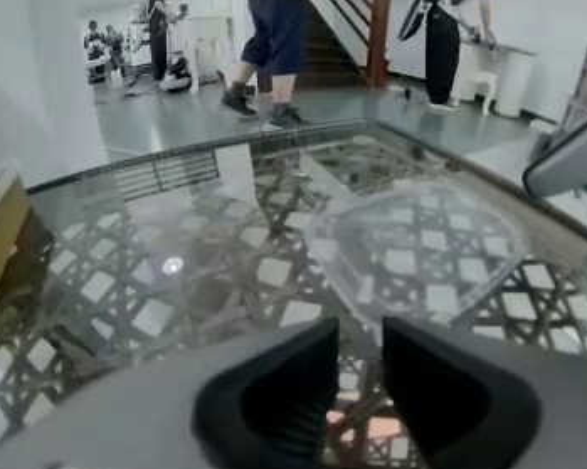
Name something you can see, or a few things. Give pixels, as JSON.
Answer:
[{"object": "clear plastic container", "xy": [434, 258]}]

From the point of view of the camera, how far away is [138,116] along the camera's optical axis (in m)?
1.76

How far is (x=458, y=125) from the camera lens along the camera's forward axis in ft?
5.25

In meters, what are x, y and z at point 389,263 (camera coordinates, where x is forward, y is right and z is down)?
(0.185, 0.072, 0.023)

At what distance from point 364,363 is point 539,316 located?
0.13m

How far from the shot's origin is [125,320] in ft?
0.51

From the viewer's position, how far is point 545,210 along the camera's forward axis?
193 millimetres

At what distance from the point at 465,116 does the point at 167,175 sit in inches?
97.90

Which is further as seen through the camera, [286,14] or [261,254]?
[286,14]

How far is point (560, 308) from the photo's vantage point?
0.13 metres

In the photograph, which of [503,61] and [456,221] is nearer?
[456,221]

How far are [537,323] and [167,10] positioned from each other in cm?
424.8

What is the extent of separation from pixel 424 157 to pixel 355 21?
355.9cm

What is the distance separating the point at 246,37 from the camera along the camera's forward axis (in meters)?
1.85

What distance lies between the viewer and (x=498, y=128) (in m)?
1.62

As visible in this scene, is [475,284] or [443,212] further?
[443,212]

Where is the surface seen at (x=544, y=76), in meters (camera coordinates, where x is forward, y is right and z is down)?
(1.608, 2.706, -1.712)

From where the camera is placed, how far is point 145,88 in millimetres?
2722
